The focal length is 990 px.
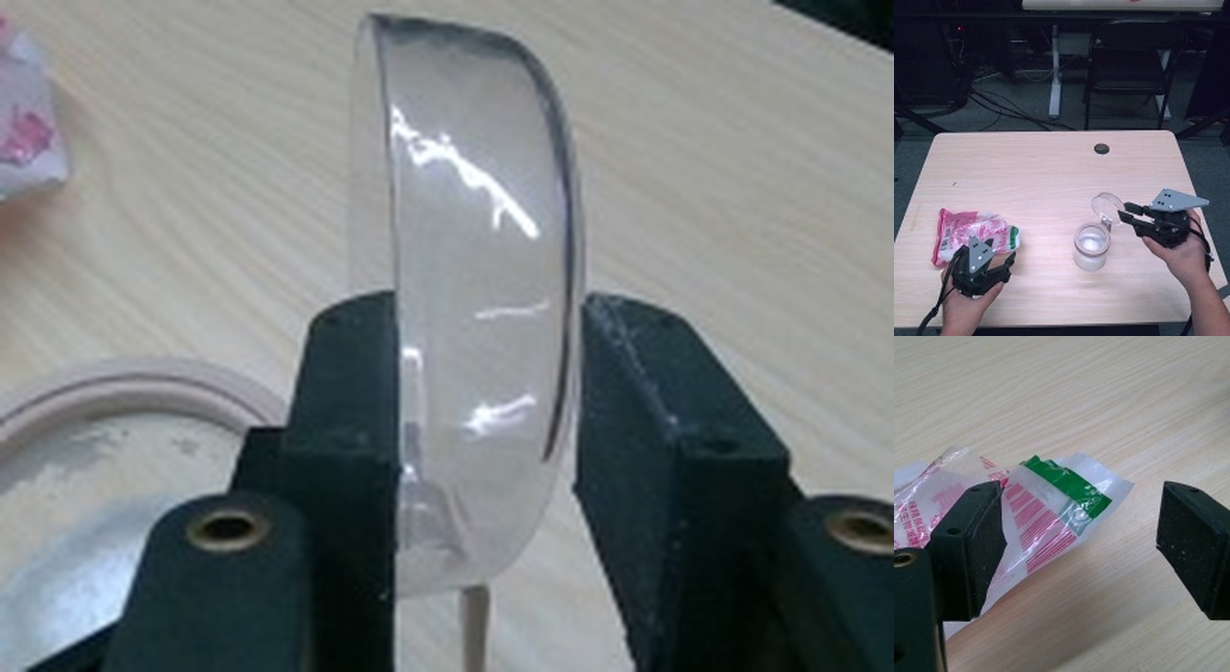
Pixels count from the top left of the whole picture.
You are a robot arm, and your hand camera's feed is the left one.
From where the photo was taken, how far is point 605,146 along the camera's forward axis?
419 mm

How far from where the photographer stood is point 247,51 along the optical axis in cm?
45.3

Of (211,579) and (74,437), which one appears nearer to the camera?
(211,579)

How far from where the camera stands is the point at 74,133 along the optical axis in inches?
15.78

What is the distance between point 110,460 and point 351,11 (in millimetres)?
346

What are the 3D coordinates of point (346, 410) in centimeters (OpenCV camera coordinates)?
(-0.8, 0.6, 8.0)

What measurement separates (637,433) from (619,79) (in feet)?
1.303

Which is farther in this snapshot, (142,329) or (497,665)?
(142,329)

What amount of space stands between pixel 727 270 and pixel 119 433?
247 millimetres

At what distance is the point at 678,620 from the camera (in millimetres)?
81

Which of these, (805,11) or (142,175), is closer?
(142,175)

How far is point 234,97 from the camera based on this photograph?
0.427m

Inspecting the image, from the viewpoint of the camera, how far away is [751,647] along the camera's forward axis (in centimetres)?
8.1

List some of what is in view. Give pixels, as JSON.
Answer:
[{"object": "clear lid", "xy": [470, 293]}]

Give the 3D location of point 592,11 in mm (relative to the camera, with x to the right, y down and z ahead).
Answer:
(74, -166, 502)

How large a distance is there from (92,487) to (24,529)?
15 mm

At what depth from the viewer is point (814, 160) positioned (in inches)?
16.61

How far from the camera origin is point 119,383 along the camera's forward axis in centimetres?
19.4
